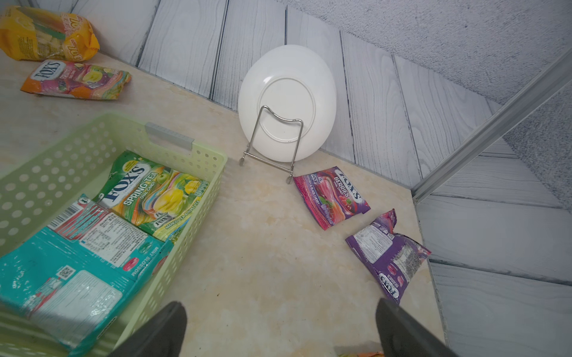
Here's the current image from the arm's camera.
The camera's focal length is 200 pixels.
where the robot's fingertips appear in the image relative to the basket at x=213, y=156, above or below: below
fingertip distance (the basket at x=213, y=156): 0.294 m
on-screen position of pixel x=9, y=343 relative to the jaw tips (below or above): below
